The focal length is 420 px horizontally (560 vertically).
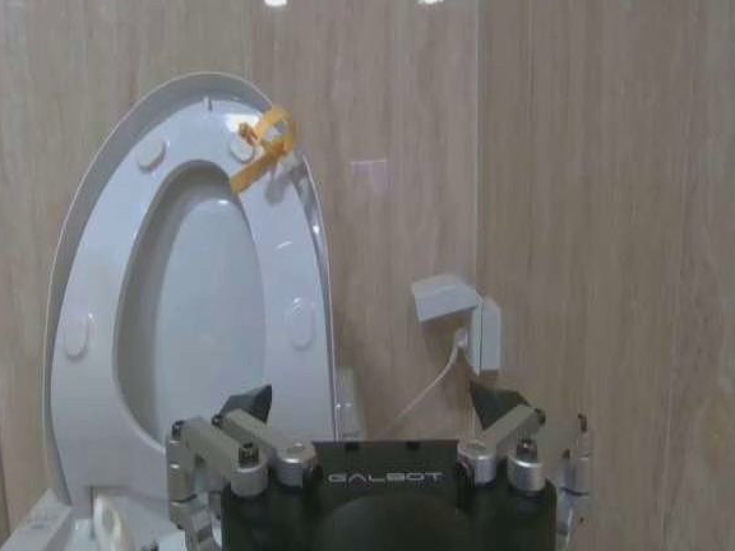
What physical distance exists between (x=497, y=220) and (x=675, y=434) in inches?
18.22

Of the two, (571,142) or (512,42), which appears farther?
(512,42)

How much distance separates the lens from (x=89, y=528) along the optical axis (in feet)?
1.907

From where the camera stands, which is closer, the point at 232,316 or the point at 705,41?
the point at 705,41

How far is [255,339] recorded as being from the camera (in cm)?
59.2

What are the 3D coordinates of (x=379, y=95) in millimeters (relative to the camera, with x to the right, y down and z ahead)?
(24, -287, 873)

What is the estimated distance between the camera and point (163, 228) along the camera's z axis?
23.43 inches

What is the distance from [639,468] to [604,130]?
0.875 ft

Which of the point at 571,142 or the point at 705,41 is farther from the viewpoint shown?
the point at 571,142

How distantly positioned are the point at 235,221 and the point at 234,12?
0.420 meters

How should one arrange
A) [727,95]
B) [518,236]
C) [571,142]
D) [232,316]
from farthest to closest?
1. [518,236]
2. [232,316]
3. [571,142]
4. [727,95]

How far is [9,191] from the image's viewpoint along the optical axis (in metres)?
0.852

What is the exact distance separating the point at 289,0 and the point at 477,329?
622 mm

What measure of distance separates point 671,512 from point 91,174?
74.6 centimetres

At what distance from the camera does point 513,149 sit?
2.313 ft

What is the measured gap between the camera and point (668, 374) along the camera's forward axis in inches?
14.57

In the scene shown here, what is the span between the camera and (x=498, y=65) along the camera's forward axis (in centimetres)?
76.4

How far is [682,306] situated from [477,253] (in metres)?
0.554

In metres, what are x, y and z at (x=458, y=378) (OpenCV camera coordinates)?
(0.202, 0.172, 0.931)

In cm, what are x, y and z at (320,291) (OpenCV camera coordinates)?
(-6.3, 1.6, 54.5)

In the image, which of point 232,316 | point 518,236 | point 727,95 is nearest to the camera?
point 727,95

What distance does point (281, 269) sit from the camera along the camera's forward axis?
1.813 feet

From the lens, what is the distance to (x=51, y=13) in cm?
81.1
